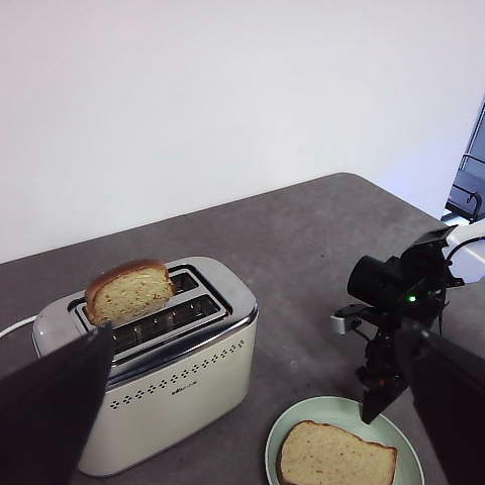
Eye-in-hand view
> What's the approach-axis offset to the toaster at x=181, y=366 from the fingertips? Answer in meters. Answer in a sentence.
Ignoring sideways offset, the toaster at x=181, y=366 is ahead of the fingertips along the gripper's pointing direction by 0.310 meters.
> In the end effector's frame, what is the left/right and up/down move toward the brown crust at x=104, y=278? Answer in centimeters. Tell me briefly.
The gripper should go 17.4 centimeters left and 15.0 centimeters down.
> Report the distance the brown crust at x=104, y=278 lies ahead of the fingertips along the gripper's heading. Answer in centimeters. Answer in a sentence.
In the pointing direction, the distance still to close between the jaws and the brown crust at x=104, y=278 is 36.4 centimeters.
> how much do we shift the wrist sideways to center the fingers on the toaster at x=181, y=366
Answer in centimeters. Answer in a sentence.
The left-right offset of the toaster at x=181, y=366 with respect to the end effector is 8.3 centimeters left.
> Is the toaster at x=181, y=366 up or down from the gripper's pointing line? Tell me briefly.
Move down.
